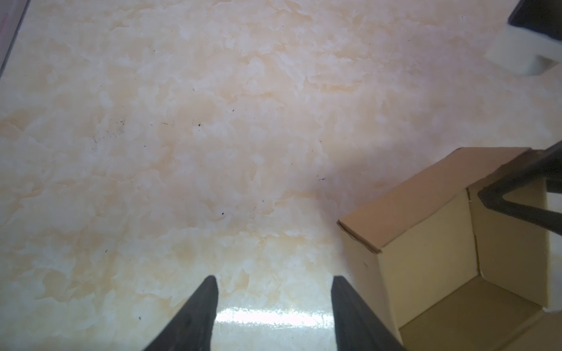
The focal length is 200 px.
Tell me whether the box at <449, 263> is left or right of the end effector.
right

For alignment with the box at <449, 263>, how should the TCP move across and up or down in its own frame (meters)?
right: 0.196 m, down: 0.095 m

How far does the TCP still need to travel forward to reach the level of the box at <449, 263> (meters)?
roughly 0.091 m

